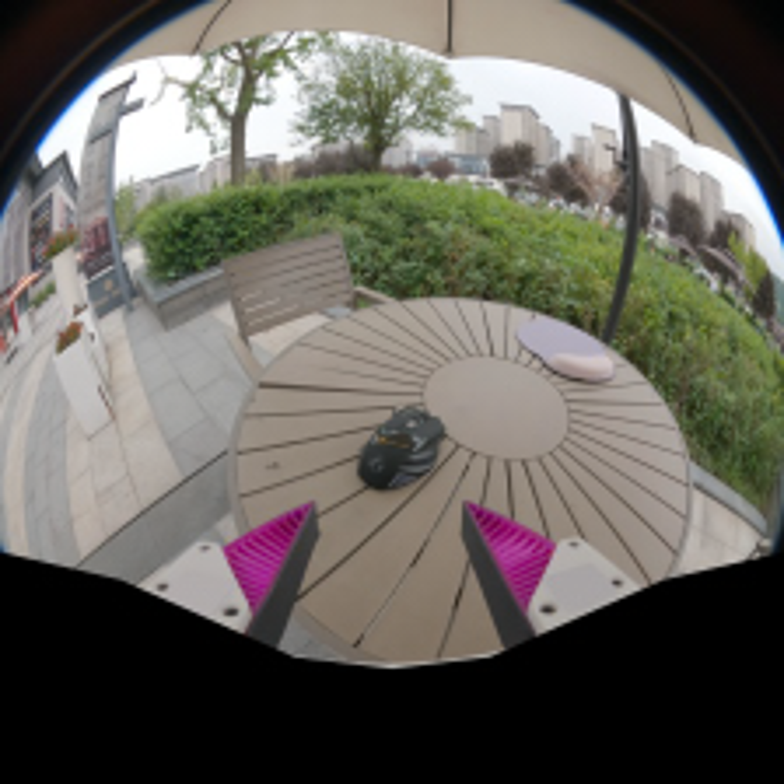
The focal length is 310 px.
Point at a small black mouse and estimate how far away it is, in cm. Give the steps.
Location: (404, 446)
Edges: (379, 428), (421, 470)
Apparent size = sqrt((421 - 379)^2 + (470 - 428)^2) = 59 px
True size: about 7.0 cm
Distance from the camera = focal length * true size / apparent size = 310 * 7.0 / 59 = 36.8 cm
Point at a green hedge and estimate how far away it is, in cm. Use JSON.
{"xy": [558, 267], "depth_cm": 151.8}
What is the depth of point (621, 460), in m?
0.355
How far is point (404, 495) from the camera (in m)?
0.336
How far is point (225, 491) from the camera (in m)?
1.185
